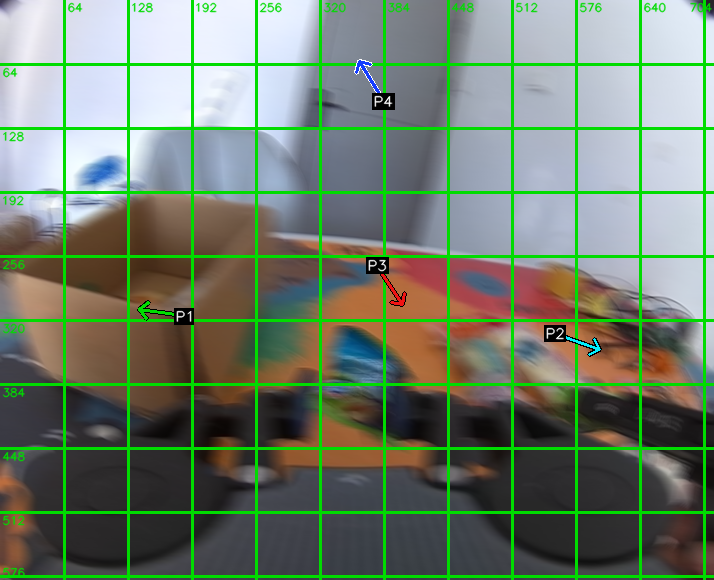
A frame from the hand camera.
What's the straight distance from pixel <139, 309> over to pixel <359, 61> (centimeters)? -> Approximately 192.6 centimeters.
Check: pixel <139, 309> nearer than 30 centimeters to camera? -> Yep.
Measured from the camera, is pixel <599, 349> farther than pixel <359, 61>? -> Nope.
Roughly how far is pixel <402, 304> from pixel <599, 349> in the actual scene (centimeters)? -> Approximately 29.9 centimeters.
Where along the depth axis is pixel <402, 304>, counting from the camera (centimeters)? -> Approximately 40.2 centimeters.
